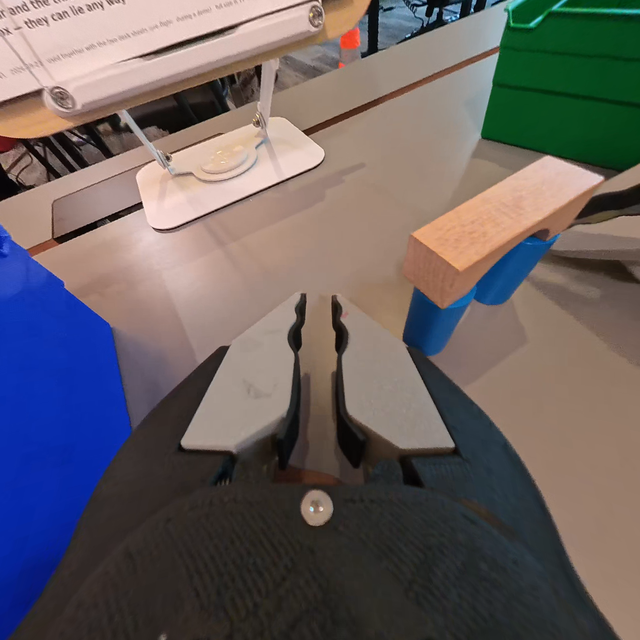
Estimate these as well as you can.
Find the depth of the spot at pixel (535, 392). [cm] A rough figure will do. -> ~16 cm.
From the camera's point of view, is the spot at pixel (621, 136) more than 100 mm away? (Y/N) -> Y.
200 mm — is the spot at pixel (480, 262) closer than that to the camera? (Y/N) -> Y.
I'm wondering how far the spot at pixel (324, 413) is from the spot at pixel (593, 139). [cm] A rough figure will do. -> ~34 cm.
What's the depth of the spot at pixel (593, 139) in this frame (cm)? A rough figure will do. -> ~25 cm.
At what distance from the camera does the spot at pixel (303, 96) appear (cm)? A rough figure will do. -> ~44 cm.
